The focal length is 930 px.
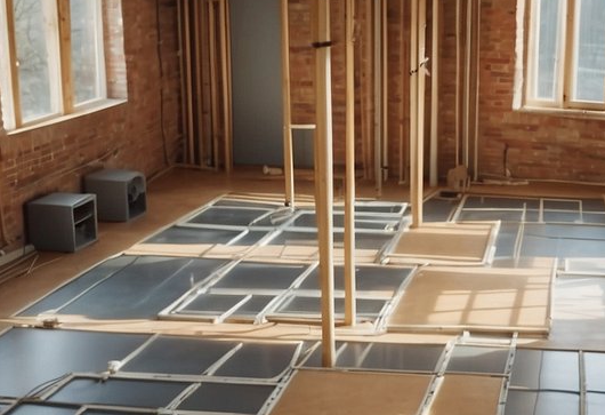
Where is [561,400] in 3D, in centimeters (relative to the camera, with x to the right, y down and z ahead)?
(148, 110, 528)

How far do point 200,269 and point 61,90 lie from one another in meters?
2.66

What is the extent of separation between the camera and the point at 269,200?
988cm

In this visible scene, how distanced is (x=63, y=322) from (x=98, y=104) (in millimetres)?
3673

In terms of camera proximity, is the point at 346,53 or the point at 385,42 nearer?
the point at 346,53

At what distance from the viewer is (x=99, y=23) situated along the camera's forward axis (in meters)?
10.1

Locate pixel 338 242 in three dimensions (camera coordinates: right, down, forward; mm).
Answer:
(319, 306, 8115)

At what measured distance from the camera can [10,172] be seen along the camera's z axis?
8.19 metres

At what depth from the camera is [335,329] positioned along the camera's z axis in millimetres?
6328

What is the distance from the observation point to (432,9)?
912 cm

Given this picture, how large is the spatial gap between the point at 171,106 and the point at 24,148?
3132mm

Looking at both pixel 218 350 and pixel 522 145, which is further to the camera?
pixel 522 145

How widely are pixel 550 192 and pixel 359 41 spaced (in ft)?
8.90

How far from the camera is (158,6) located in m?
10.8

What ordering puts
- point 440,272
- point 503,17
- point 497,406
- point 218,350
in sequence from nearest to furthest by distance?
point 497,406, point 218,350, point 440,272, point 503,17

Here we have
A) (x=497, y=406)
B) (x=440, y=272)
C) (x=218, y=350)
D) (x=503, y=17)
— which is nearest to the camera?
(x=497, y=406)

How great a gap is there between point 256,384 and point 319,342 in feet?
2.42

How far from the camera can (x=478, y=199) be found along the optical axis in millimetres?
9730

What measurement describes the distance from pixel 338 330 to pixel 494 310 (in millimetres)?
1151

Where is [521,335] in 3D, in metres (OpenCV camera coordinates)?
(1.47, 0.86, 6.18)

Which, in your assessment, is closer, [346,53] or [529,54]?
[346,53]

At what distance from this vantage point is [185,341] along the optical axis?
6.35 meters

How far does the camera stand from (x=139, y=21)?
10.4 metres
